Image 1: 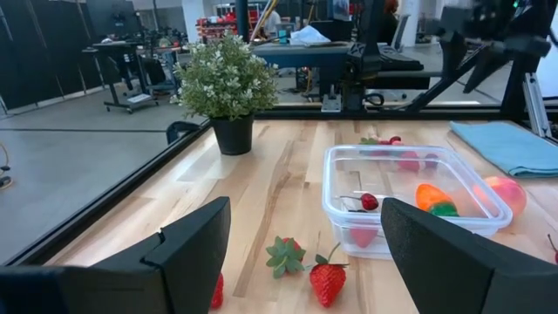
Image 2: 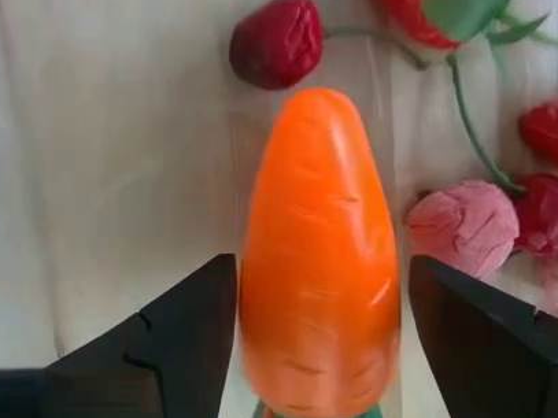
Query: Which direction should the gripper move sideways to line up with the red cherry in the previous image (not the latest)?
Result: Right
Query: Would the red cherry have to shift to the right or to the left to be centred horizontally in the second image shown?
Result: Left
